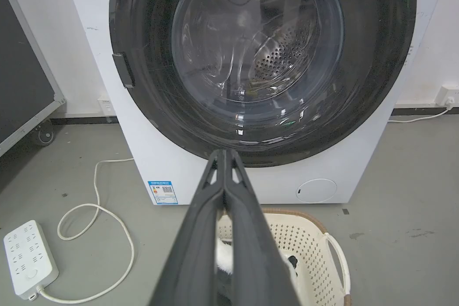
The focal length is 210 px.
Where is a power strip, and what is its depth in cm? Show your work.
Location: (33, 267)
Edges: (9, 269), (50, 252)
Span in the image = sqrt((50 - 9)**2 + (269 - 252)**2) = 44 px
Real span ~ 10.9 cm
Distance from the camera = focal length * real span / span in the image = 210 * 10.9 / 44 = 52.0 cm
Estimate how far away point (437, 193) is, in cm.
68.1
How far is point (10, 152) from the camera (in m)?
1.00
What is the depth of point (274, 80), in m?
0.45
